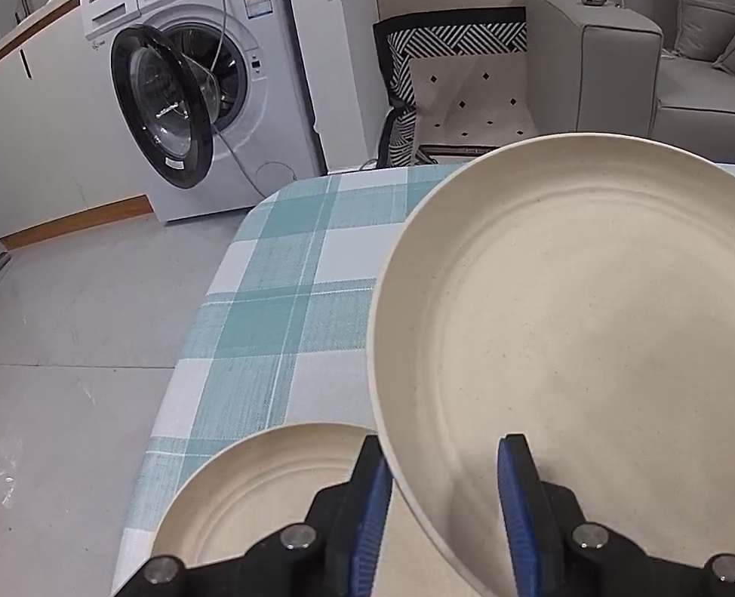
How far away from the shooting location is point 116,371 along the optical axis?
1.060 metres

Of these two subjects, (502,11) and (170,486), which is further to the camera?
(502,11)

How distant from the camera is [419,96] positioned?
163.8cm

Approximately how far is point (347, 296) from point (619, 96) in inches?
32.11

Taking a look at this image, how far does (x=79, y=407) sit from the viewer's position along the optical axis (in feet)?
3.276

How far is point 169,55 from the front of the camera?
2.843 feet

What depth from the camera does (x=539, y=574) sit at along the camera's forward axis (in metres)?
0.064

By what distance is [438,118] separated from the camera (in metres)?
1.670

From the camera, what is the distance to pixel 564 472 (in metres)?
0.125

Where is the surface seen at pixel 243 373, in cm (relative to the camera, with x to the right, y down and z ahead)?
(-9.5, 5.5, 34.0)

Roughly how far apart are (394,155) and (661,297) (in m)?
1.416

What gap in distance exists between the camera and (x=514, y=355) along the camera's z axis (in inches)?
5.80

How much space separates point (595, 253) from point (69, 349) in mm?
1422

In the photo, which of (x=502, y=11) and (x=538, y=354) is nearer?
(x=538, y=354)

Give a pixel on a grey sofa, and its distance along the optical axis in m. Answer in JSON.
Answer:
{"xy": [715, 53], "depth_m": 0.976}

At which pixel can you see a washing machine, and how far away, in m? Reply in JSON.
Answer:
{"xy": [195, 76], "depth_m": 0.911}

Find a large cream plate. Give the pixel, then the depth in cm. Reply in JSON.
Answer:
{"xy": [625, 348], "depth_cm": 14.3}

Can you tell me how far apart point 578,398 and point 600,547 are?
0.079 meters

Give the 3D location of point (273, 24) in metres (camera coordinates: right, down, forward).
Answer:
(-0.263, -0.687, 1.009)

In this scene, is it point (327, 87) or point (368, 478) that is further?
point (327, 87)
